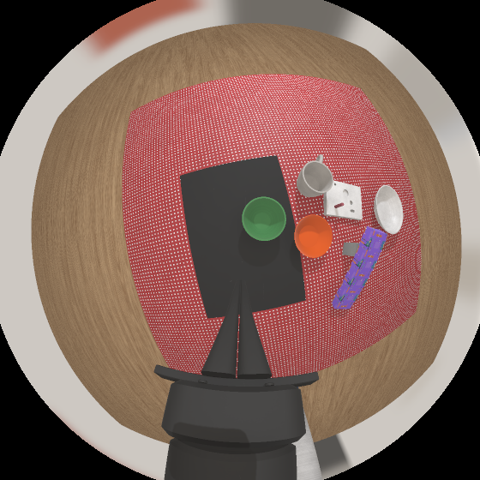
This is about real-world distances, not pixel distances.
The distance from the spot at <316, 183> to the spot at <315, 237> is 14.4 cm.
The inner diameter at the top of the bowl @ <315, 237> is 9.7 cm.
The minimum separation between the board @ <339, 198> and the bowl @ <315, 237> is 2.8 cm.
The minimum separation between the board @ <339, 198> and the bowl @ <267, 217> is 12.4 cm.
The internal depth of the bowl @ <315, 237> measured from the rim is 3.2 cm.
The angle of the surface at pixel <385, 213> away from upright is 88°.
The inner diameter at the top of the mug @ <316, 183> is 7.2 cm.
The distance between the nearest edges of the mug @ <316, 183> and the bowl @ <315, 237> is 4.6 cm.
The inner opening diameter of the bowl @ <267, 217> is 8.8 cm.
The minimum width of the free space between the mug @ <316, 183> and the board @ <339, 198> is 0.9 cm.
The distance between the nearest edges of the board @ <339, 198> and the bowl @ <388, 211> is 4.6 cm.
